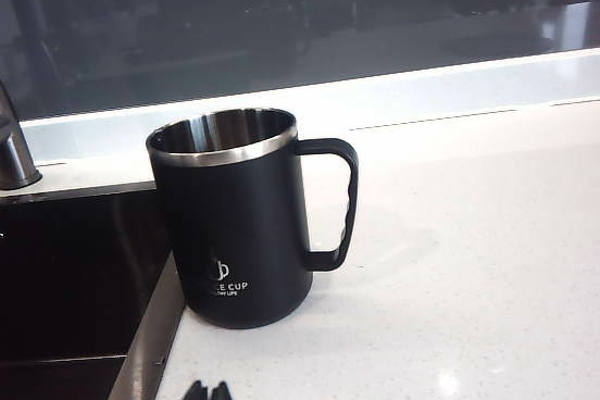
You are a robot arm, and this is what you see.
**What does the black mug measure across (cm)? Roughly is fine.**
11 cm.

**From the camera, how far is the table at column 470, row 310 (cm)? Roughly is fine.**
28 cm.

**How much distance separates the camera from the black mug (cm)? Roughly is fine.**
25 cm.

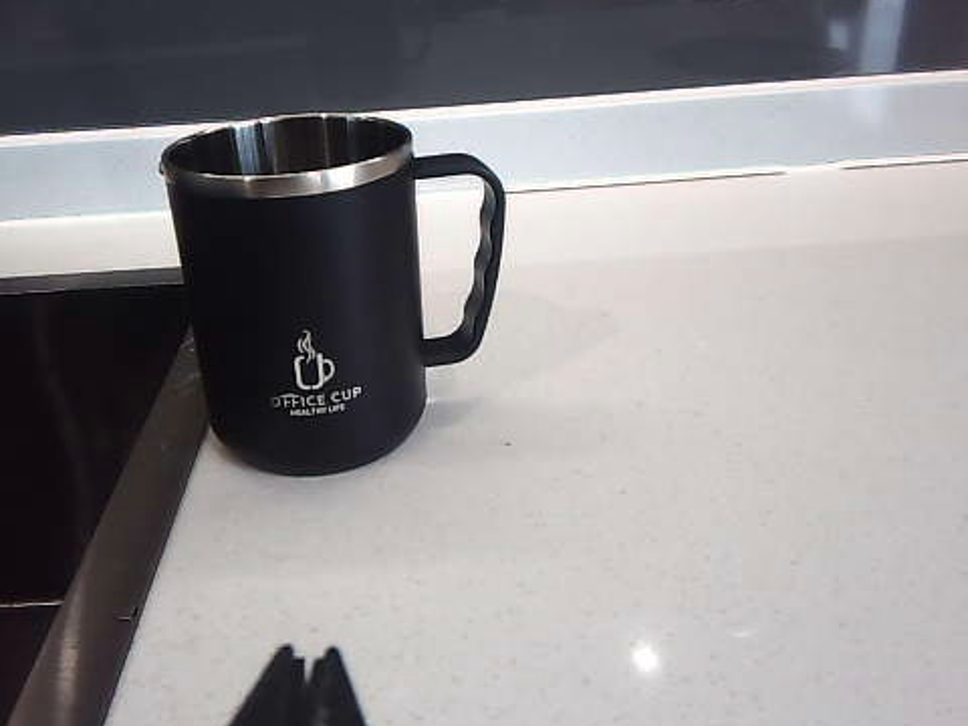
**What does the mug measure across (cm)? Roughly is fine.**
12 cm.

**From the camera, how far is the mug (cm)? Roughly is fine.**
29 cm.

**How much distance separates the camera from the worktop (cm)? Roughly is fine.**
32 cm.

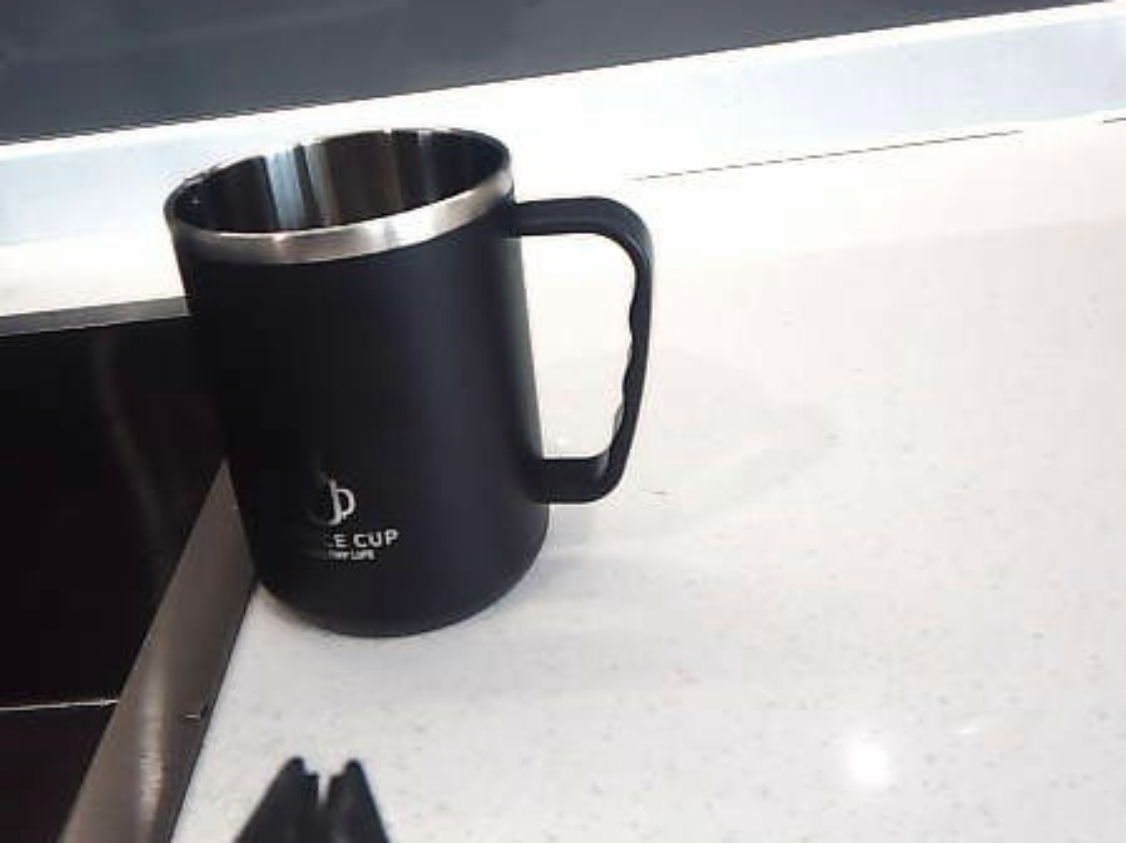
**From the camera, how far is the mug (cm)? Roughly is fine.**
25 cm.

